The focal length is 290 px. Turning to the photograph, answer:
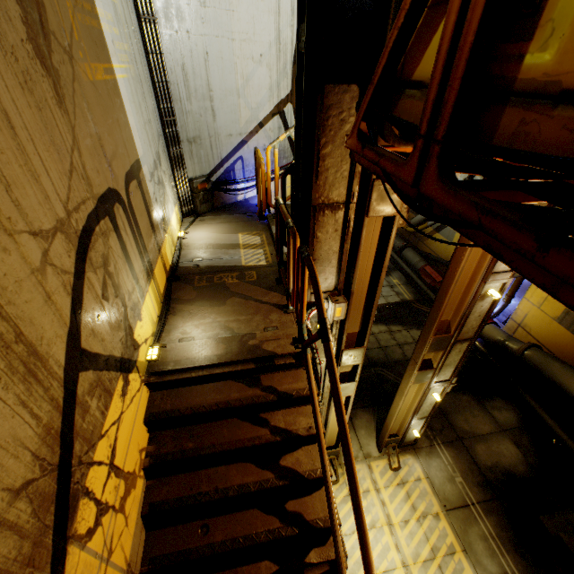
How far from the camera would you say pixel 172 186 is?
5996 mm

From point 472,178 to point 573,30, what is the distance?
43.1ft

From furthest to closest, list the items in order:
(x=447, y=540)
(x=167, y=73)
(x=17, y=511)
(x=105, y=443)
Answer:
(x=447, y=540) → (x=167, y=73) → (x=105, y=443) → (x=17, y=511)

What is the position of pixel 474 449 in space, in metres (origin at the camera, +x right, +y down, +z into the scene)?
(5.47, 4.74, 8.35)

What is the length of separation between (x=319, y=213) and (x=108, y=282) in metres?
2.41

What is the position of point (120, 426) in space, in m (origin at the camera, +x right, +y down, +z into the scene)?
(-1.52, 1.27, 2.62)

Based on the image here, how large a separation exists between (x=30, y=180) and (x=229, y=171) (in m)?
5.75

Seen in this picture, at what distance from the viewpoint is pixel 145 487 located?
9.89 ft

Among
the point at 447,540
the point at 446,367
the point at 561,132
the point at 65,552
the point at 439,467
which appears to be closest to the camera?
the point at 561,132

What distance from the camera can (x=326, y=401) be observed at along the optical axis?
245 inches

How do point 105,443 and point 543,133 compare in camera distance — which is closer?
point 543,133

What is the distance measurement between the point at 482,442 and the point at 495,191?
9693mm

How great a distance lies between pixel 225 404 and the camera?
10.6 ft

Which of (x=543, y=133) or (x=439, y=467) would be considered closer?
(x=543, y=133)

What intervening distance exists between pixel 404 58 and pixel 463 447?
9.99 m

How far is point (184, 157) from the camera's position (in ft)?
20.2

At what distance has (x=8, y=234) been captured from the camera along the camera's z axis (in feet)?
5.17

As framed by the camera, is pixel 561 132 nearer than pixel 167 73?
Yes

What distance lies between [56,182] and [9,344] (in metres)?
1.20

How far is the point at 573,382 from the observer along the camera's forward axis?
27.5 feet

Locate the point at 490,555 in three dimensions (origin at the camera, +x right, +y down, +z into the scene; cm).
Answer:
(462, 611, 653)

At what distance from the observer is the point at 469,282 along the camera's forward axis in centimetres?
485

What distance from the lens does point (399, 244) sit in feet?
55.0
